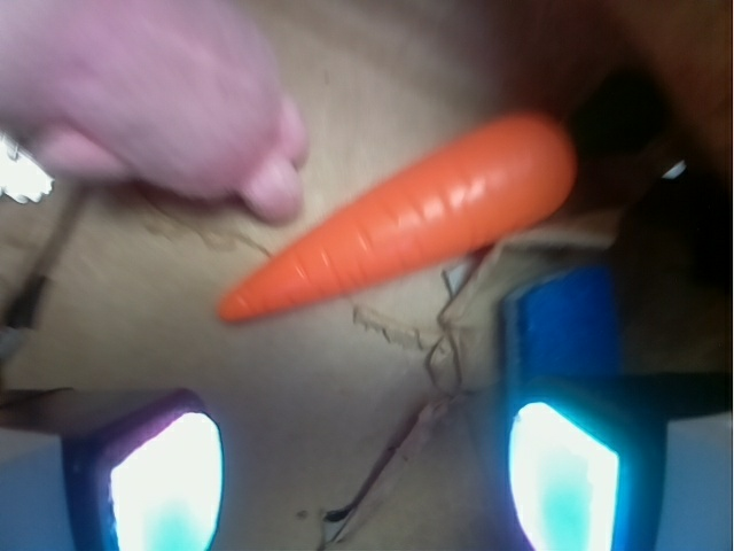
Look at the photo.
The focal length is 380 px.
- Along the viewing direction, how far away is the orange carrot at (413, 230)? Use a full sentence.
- The orange carrot at (413, 230) appears at a camera distance of 3.5 in.
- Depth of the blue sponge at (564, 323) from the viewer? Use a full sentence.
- The blue sponge at (564, 323) appears at a camera distance of 4.0 in.
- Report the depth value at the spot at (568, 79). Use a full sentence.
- In this image, the depth of the spot at (568, 79) is roughly 3.9 in.
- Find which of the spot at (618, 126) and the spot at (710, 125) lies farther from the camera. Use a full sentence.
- Measured from the camera, the farther of the spot at (618, 126) and the spot at (710, 125) is the spot at (618, 126).
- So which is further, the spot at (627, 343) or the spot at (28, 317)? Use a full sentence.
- Of the spot at (627, 343) and the spot at (28, 317), the more distant from the viewpoint is the spot at (627, 343).
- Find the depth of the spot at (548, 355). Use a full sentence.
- The image puts the spot at (548, 355) at a depth of 4.0 in.
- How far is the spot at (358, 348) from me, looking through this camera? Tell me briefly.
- The depth of the spot at (358, 348) is 4.3 in.
